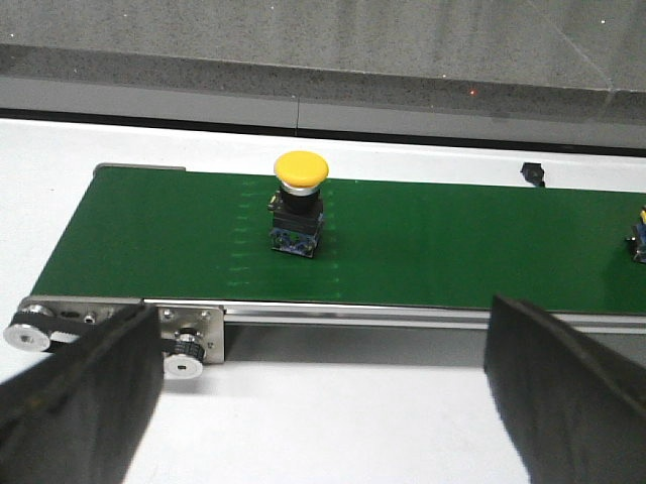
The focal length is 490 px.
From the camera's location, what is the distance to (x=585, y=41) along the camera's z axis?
2.351ft

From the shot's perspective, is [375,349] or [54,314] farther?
[375,349]

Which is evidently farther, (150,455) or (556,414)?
(150,455)

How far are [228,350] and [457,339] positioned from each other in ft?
0.622

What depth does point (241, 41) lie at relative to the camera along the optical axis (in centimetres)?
60.8

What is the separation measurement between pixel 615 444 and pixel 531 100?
598 millimetres

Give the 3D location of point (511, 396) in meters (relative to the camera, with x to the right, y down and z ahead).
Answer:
(0.038, 0.036, 0.101)

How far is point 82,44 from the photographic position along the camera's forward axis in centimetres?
56.2

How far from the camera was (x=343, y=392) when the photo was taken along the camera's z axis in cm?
37.2

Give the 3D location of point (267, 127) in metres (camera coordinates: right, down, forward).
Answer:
(-0.072, -0.119, 0.640)

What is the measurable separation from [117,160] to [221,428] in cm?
34.7

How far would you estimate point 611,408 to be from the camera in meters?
0.072

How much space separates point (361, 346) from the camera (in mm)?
404

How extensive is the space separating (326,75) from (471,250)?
287 millimetres

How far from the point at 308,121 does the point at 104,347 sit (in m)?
0.567

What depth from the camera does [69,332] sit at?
32.1 cm

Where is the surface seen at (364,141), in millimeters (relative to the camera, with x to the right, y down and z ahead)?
(54, -104, 656)

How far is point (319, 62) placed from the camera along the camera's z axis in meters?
0.585

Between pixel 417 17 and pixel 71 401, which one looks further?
pixel 417 17

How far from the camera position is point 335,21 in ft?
2.272

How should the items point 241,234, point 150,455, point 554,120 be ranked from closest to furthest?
1. point 150,455
2. point 241,234
3. point 554,120

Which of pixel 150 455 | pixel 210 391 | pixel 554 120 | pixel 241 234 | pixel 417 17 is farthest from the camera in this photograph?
pixel 417 17

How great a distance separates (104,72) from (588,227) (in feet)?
1.749
